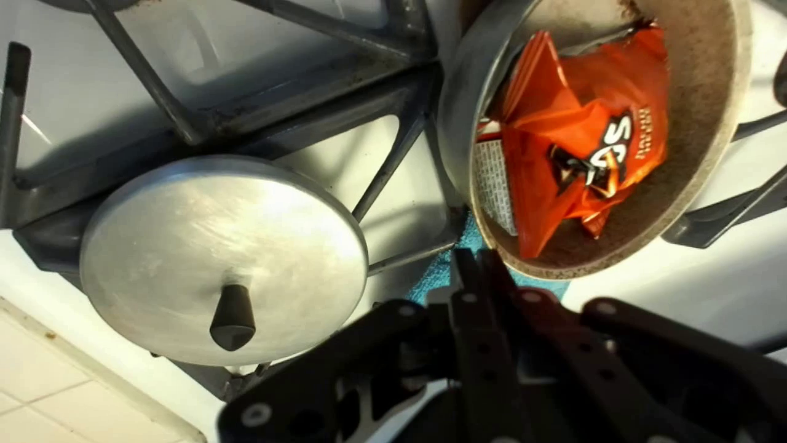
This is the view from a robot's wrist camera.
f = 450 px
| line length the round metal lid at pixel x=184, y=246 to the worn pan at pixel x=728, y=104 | 29.4 cm. |
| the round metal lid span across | 14.9 cm. |
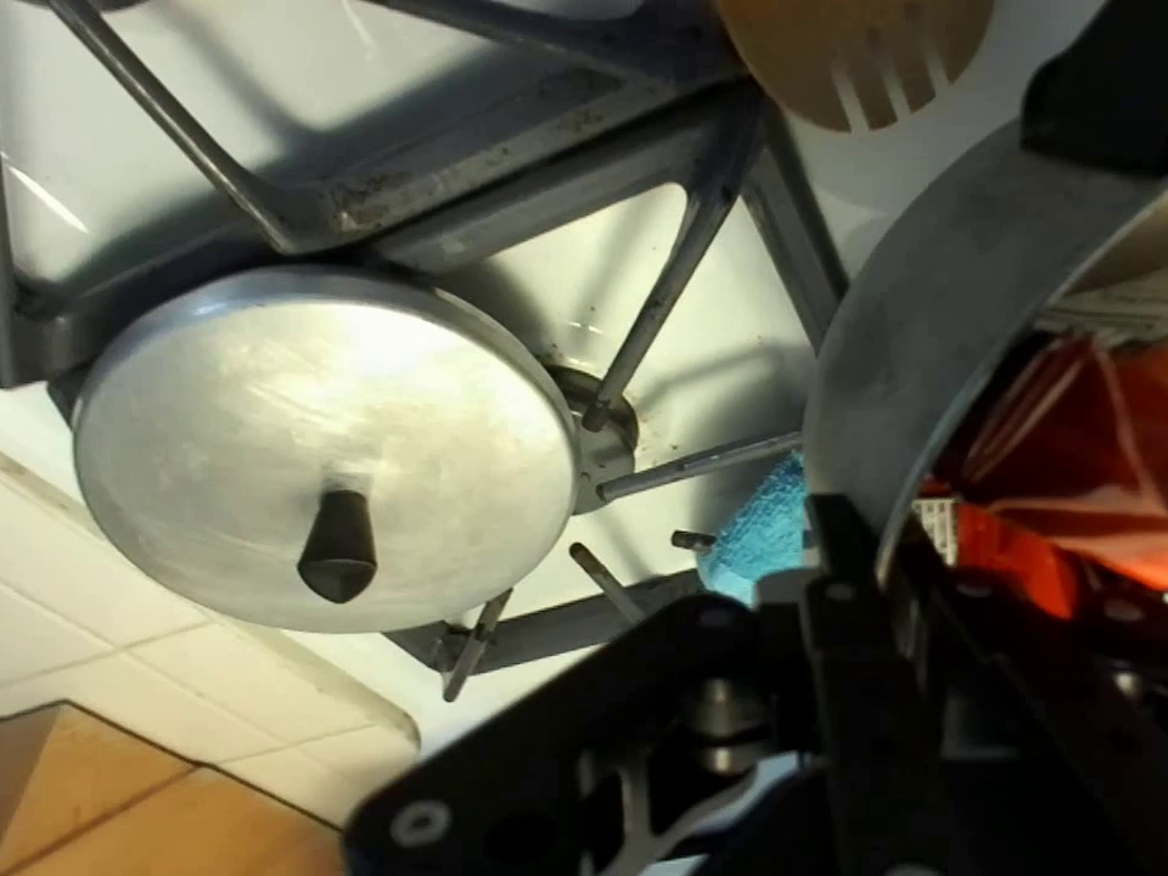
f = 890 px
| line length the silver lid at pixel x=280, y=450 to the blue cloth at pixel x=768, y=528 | 15.7 cm. |
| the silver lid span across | 14.6 cm. |
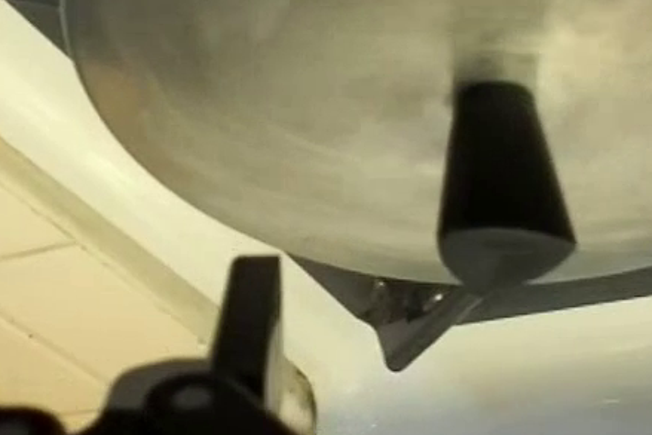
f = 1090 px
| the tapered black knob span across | 1.9 cm. |
